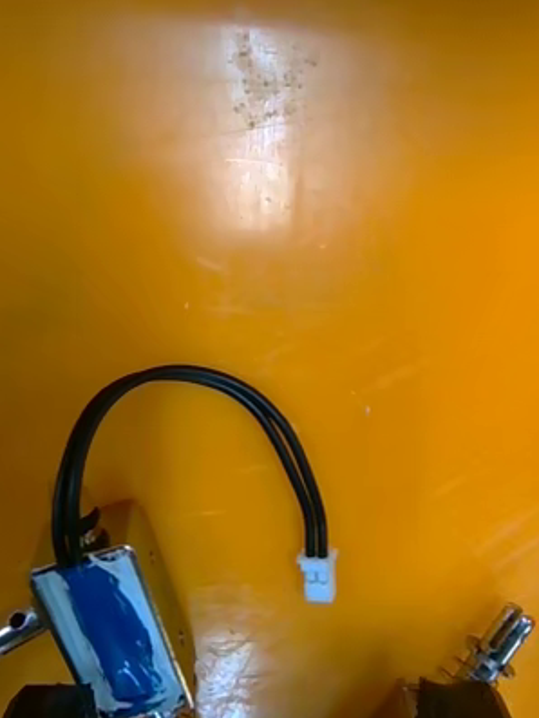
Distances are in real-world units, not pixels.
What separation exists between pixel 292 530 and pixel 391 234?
0.050 m

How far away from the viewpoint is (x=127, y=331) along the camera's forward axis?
10.5cm

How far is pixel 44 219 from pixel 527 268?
74mm

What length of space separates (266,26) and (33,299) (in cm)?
5.0

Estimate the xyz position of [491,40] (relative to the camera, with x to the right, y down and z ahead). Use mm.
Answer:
(32, -46, 104)

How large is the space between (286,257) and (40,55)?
0.142ft

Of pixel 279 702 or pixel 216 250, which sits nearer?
pixel 216 250

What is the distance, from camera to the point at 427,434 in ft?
0.386

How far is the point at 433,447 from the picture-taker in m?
0.119

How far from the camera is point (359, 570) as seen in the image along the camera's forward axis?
122mm

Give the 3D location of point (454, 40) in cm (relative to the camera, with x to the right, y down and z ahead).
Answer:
(2.7, -4.6, 10.3)

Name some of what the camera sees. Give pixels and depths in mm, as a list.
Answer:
- yellow plastic bin (387, 80): 103 mm

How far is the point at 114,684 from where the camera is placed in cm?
10.2

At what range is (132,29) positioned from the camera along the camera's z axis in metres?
0.095

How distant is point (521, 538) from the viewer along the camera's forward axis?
0.126 meters

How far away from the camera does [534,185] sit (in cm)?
11.1

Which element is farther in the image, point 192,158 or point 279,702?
point 279,702
